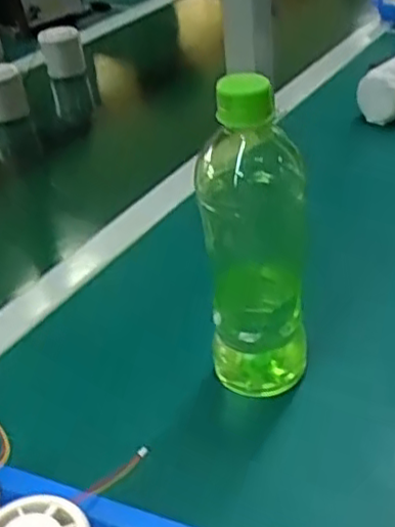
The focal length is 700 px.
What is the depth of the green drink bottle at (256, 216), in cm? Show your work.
Endpoints: (250, 73), (250, 397)
True span ≈ 21.2 cm
Span in pixels = 397 − 73 = 324 px
Depth = focal length × true span ÷ span in pixels = 700 × 21.2 ÷ 324 = 45.8 cm
